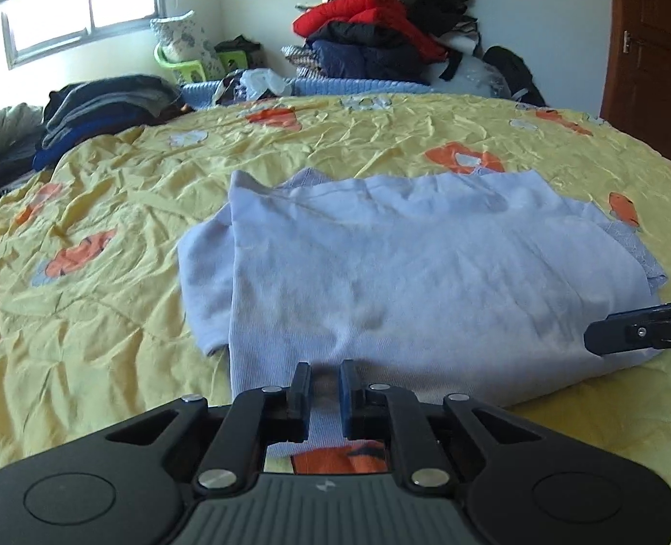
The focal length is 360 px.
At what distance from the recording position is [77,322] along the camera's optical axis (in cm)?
20.4

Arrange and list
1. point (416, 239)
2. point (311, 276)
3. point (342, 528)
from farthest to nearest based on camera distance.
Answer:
point (416, 239)
point (311, 276)
point (342, 528)

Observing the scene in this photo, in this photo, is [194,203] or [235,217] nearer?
[235,217]

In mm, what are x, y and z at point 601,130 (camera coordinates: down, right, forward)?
(-318, 589, 598)

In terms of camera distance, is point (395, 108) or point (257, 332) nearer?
point (257, 332)

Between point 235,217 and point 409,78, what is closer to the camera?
point 235,217

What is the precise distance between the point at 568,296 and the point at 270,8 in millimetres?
2723

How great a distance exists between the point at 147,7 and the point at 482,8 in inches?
81.44

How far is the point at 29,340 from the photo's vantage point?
187 millimetres

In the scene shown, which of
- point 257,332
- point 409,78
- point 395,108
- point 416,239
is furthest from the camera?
point 409,78

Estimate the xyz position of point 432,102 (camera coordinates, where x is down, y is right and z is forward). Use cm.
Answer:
(-33.5, 19.2, 64.1)

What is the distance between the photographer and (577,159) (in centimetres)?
43.6

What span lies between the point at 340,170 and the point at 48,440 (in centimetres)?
33.9

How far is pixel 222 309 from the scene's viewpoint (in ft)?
0.650

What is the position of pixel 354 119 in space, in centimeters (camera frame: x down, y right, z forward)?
(-23.9, 3.1, 53.3)

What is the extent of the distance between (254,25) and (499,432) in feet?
9.433

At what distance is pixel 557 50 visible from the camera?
1498 millimetres

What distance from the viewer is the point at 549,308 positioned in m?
0.190

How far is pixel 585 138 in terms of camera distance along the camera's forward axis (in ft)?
1.756

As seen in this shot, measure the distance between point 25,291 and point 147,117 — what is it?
0.465m

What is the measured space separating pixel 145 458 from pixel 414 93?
791 mm

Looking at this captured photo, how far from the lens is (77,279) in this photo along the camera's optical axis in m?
0.241

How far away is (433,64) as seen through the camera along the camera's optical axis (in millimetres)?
1485
